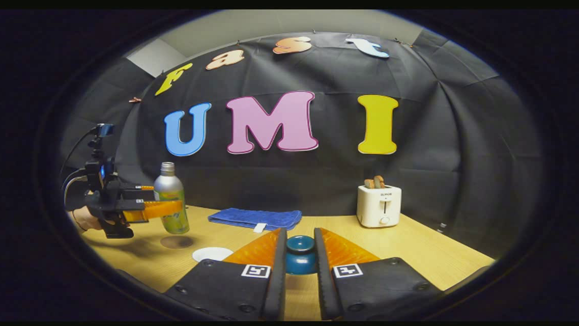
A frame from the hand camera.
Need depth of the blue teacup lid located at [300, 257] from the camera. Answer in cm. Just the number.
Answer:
10.1
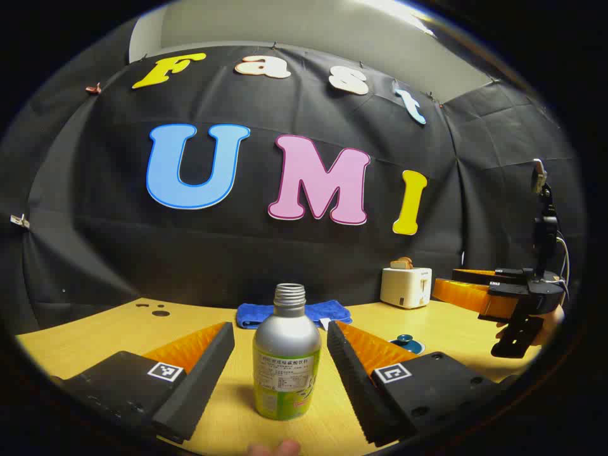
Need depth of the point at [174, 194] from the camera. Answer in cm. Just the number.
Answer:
48.5
